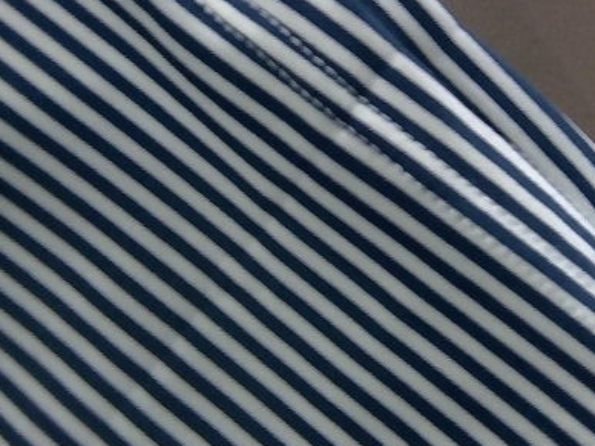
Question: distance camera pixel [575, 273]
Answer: Close to 5.4 inches.

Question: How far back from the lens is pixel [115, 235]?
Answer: It's about 5.9 inches away.

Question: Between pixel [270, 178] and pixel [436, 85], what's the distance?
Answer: About 1.5 inches apart.

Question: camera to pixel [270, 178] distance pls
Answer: About 5.8 inches.

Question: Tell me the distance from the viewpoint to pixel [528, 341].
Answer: The camera is 5.5 inches from pixel [528, 341].

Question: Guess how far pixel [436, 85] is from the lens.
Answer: 5.4 inches, roughly.

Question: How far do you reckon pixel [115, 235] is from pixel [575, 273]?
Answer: Around 3.7 inches.

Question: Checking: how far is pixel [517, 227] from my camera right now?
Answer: Around 5.4 inches.

